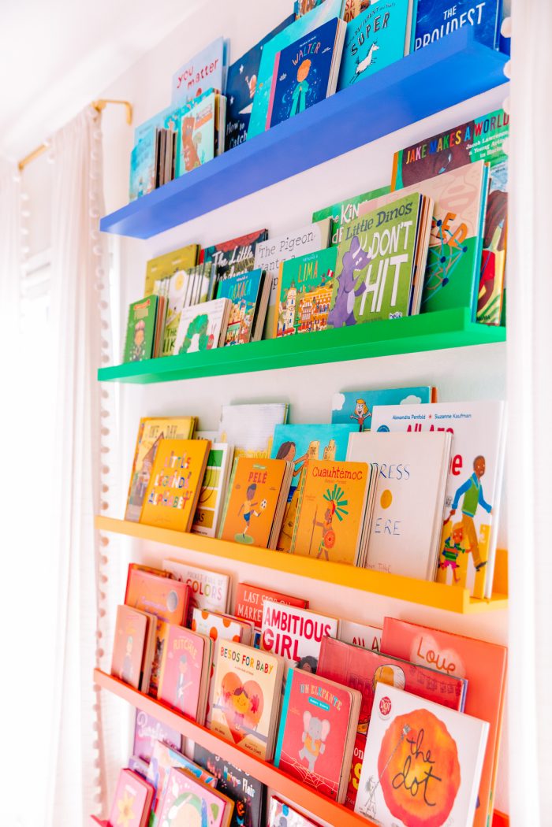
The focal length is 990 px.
* **Euclidean distance the pink book cover seen at x=385, y=673 to the green book cover seen at x=378, y=264:** 1.8ft
* **farther of the blue book cover seen at x=244, y=88 and the book with elephant illustration seen at x=317, y=732:** the blue book cover
* **pixel x=447, y=121 distance to camera:** 4.4ft
* **Euclidean pixel x=453, y=389–the book with elephant illustration seen at x=317, y=732:** 1.6ft
* **the green book cover seen at x=378, y=264 depth:** 4.3ft
* **the children's picture book seen at x=457, y=155 observed depth:** 4.3ft
